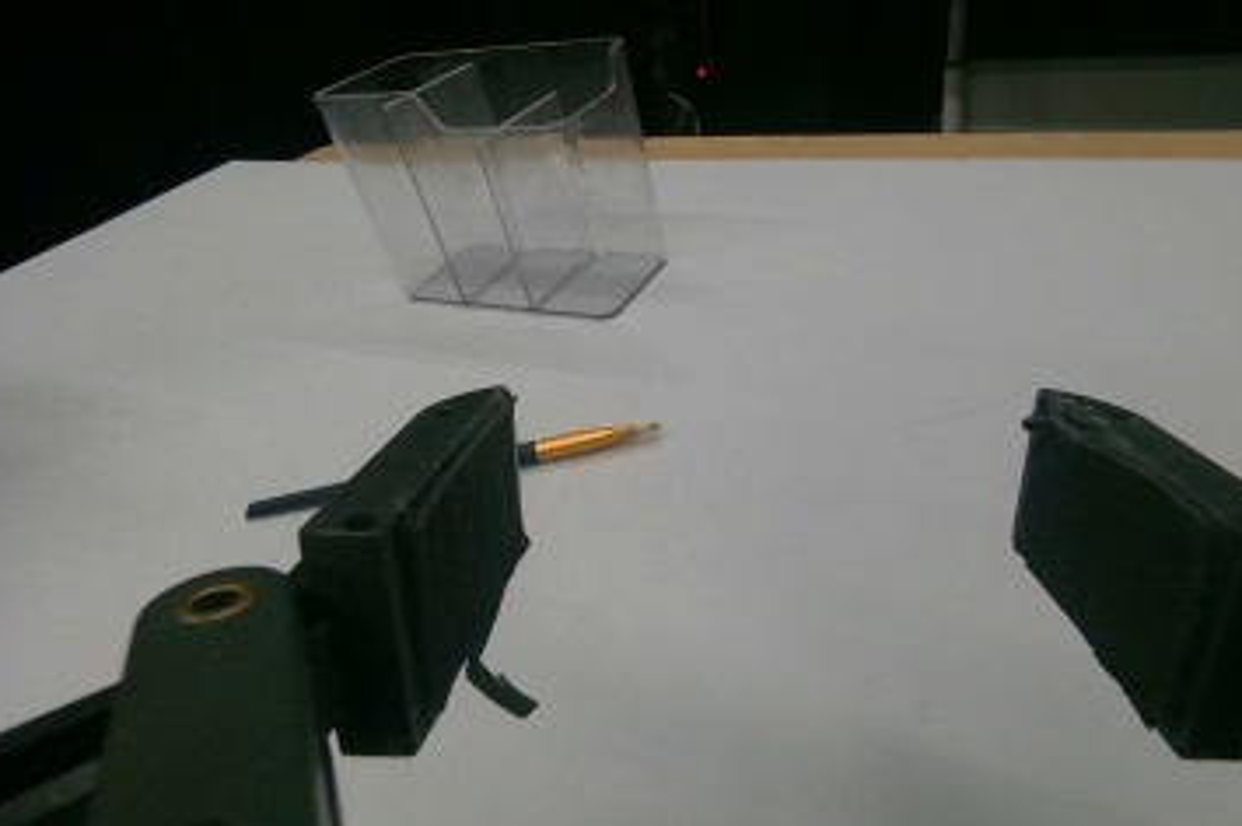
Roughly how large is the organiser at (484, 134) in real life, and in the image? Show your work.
Real size ≈ 11.8 cm
Edge pixels: (465, 50), (515, 304)
Size in the image = √((515 − 465)² + (304 − 50)²) = 259 px
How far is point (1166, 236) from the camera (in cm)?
31.5
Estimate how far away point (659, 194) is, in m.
0.44
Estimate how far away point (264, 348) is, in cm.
36.8
